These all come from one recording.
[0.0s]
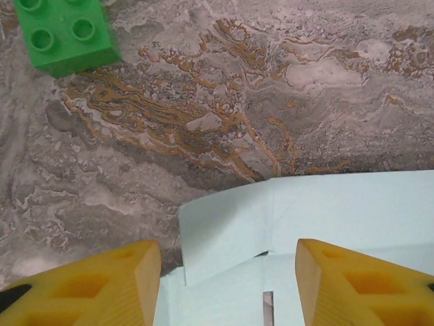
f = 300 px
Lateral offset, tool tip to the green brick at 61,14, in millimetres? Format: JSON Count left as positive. {"left_mm": 66}
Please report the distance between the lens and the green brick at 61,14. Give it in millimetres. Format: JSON {"value_mm": 116}
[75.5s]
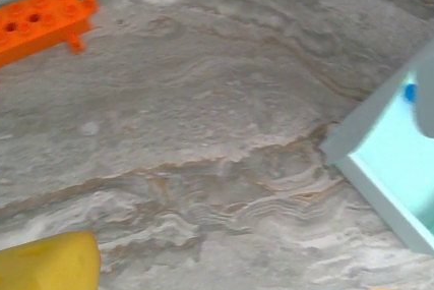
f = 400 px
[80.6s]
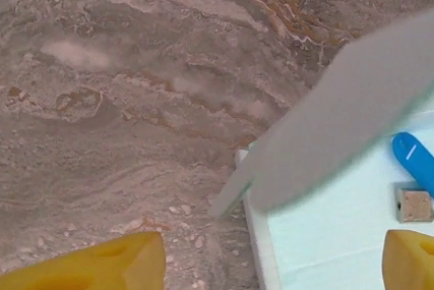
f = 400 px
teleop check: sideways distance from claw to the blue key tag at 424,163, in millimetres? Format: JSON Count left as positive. {"left_mm": -82}
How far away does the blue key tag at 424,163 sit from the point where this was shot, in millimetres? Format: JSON {"value_mm": 214}
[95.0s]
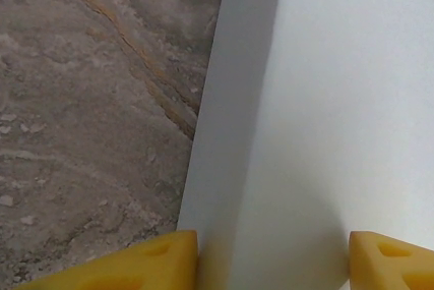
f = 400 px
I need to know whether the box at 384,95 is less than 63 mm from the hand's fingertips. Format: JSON {"value": true}
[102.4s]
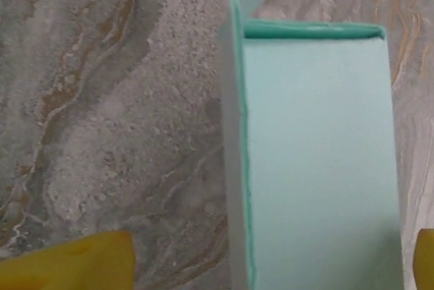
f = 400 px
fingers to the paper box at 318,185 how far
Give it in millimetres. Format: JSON {"value_mm": 19}
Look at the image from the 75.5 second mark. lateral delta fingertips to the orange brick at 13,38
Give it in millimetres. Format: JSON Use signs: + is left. {"left_mm": 176}
